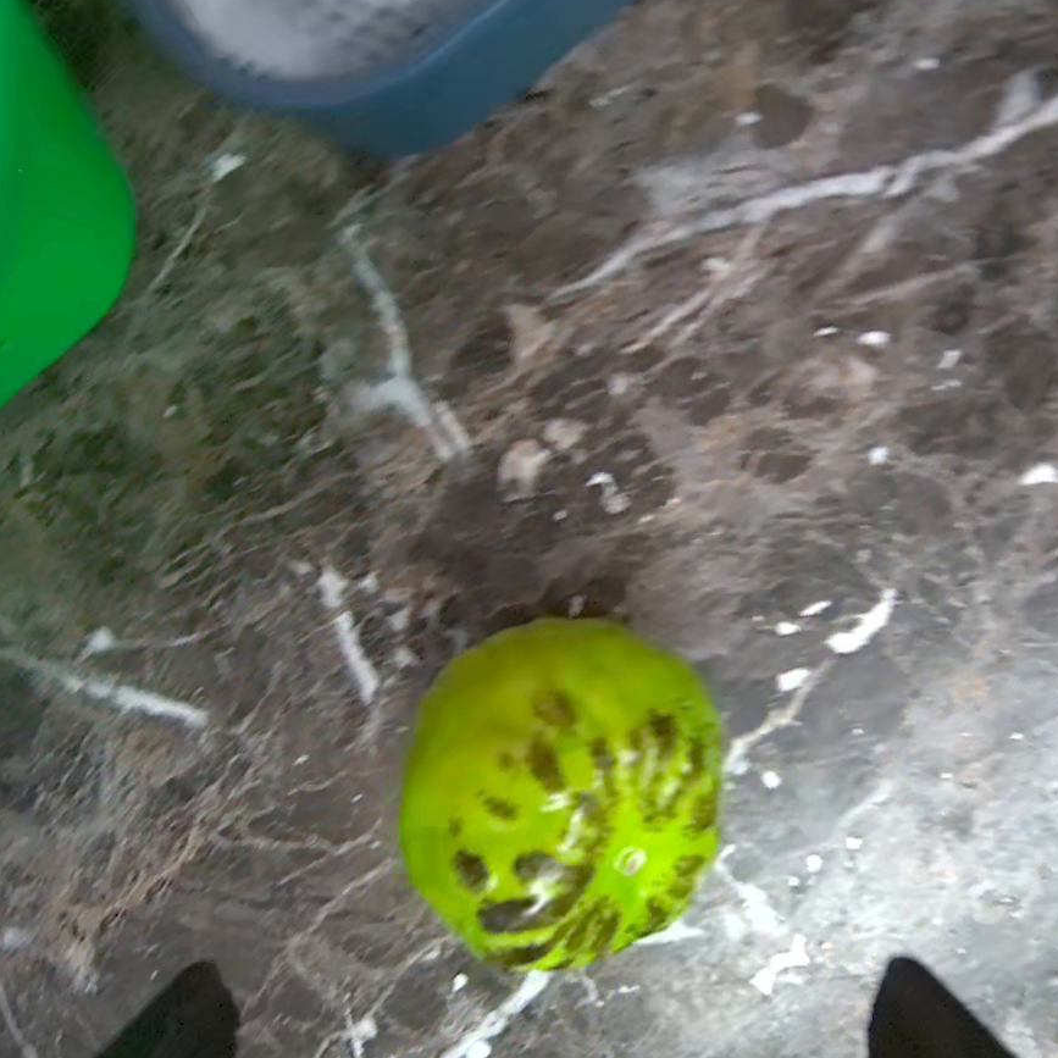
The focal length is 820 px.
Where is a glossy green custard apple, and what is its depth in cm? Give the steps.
Location: (560, 787)
Endpoints: (404, 788), (717, 800)
Apparent span = √((717 - 404)² + (800 - 788)²) = 313 px
Physical span ≈ 6.6 cm
Distance = focal length · physical span / apparent span = 820 · 6.6 / 313 = 17.3 cm
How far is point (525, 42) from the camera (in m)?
0.196
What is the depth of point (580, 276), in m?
0.230
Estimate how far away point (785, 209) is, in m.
0.221
